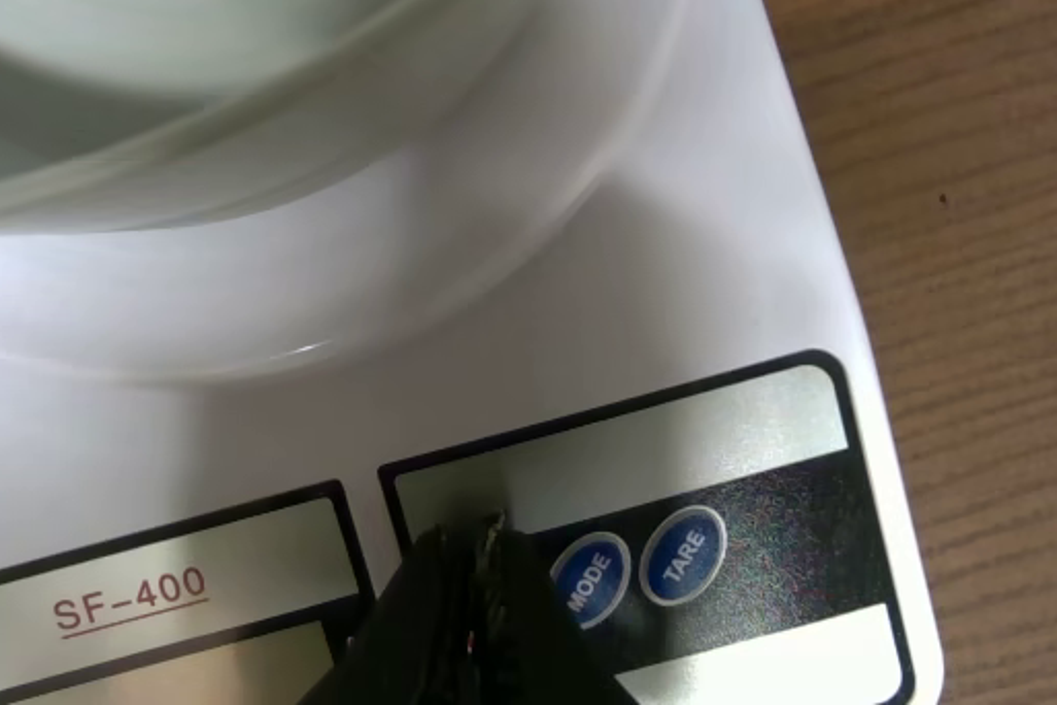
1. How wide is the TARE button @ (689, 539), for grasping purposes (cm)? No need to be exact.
1 cm.
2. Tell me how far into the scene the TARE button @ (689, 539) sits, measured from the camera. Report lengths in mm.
97 mm.
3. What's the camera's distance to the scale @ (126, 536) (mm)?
96 mm.
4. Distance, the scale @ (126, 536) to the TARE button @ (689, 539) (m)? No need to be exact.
0.08 m.
